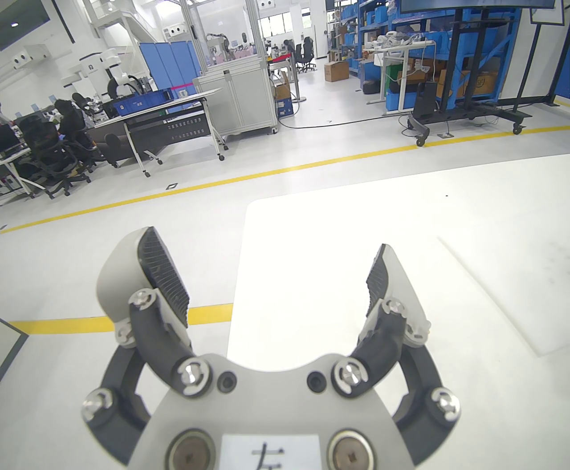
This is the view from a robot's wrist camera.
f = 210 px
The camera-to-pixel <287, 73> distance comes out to 3.78 metres.
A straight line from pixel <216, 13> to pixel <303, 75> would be 3.82 metres long.
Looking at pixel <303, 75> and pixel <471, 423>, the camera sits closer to pixel <471, 423>.
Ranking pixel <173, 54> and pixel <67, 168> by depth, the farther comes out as pixel <173, 54>.
